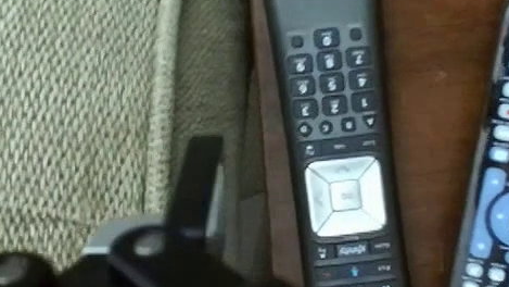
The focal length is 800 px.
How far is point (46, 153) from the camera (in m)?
0.265
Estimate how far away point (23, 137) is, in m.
0.265
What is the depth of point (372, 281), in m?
0.362
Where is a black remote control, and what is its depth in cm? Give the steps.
Pixel: (323, 19)
Edges: (292, 173), (391, 161)
Apparent size = √((391 - 292)² + (173 - 161)²) = 100 px
Physical size ≈ 4.5 cm
Depth = focal length × physical size / apparent size = 800 × 4.5 / 100 = 36.0 cm
